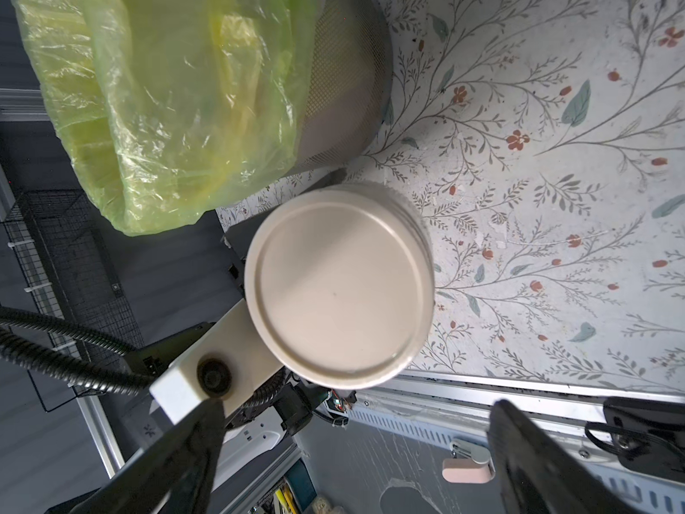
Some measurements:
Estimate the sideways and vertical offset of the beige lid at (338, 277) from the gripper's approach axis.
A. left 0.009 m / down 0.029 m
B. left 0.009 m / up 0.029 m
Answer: B. left 0.009 m / up 0.029 m
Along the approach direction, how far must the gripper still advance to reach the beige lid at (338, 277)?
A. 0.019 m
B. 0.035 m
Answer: B. 0.035 m
